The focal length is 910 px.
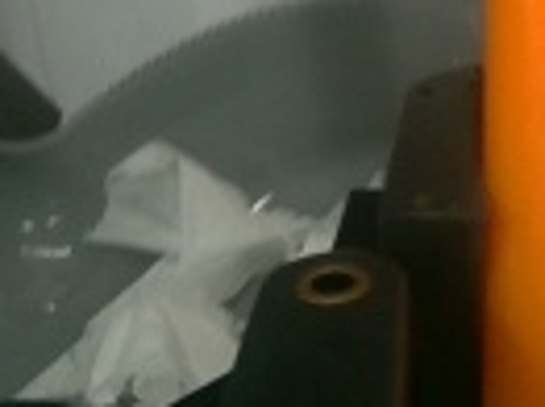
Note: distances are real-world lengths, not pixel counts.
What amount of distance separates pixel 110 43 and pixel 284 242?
8.4cm

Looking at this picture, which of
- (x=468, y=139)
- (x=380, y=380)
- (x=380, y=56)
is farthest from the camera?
(x=380, y=56)

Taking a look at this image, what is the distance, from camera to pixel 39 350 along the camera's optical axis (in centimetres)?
20.9

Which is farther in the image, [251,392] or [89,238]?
[89,238]

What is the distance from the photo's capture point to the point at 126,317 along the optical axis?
0.677 ft

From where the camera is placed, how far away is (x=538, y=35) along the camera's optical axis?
82mm

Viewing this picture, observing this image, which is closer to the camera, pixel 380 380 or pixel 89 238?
pixel 380 380

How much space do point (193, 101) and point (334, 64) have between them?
1.20 inches

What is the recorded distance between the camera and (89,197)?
0.201m

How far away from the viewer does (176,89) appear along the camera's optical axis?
194 millimetres

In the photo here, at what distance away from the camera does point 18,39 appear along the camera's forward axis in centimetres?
26.6

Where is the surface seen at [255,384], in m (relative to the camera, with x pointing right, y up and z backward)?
(-0.001, -0.012, -0.064)

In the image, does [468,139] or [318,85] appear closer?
[468,139]

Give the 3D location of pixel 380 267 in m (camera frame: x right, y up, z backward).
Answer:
(0.009, -0.005, -0.075)

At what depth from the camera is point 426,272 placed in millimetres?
77

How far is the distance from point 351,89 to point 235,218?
1.47 inches

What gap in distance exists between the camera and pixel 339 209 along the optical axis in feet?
0.698

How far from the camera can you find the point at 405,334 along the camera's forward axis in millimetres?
67

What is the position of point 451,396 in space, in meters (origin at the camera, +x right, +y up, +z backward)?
(0.016, -0.017, -0.080)

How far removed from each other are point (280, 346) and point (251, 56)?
0.133 meters

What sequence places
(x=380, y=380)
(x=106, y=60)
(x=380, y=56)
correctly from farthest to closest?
(x=106, y=60)
(x=380, y=56)
(x=380, y=380)
